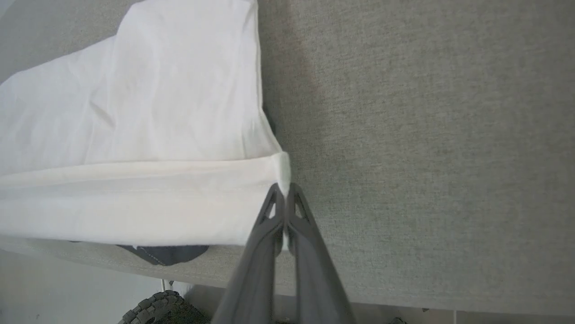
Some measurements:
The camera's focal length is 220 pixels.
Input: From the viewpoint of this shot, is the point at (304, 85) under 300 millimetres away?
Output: Yes
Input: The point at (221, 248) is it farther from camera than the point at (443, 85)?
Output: Yes
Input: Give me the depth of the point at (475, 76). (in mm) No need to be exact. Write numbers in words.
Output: One hundred ten millimetres
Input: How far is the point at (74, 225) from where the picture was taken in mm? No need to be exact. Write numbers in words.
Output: One hundred fifty-seven millimetres
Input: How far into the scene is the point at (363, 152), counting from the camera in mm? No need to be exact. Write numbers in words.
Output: One hundred twenty-eight millimetres
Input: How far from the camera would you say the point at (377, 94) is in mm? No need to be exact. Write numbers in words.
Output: One hundred twenty-six millimetres
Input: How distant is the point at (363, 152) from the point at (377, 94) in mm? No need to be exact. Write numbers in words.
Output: Thirty-four millimetres
